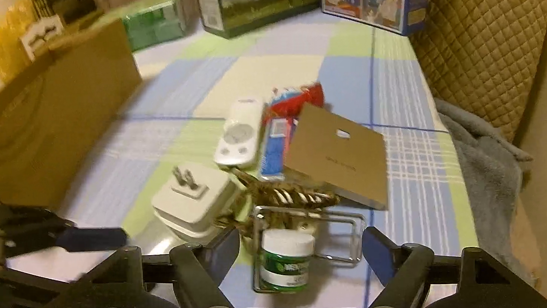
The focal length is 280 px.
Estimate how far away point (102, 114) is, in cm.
33.3
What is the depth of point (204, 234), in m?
0.200
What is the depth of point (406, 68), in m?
0.388
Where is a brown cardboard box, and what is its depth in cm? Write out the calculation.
Position in the image: (331, 150)
Edges: (293, 138), (386, 172)
Span in the image = sqrt((386 - 293)^2 + (172 - 138)^2) = 99 px
Physical span ≈ 8.7 cm
Distance from the camera = focal length * physical span / span in the image = 280 * 8.7 / 99 = 24.6 cm
